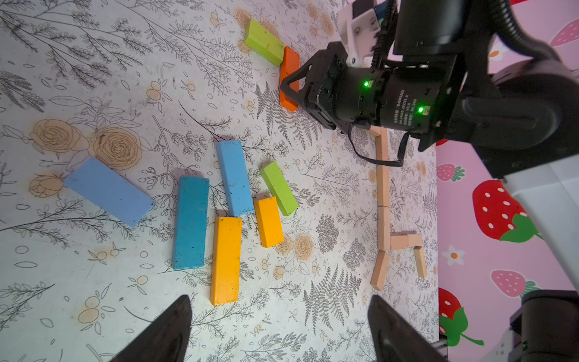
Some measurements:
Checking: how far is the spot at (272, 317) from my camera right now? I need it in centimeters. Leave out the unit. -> 27.3
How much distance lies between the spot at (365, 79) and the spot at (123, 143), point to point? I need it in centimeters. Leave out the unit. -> 24.8
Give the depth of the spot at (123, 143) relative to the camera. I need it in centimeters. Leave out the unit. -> 19.5
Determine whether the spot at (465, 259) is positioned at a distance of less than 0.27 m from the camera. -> no
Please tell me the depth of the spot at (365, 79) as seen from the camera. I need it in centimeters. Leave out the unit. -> 20.9
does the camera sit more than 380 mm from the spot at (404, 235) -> yes
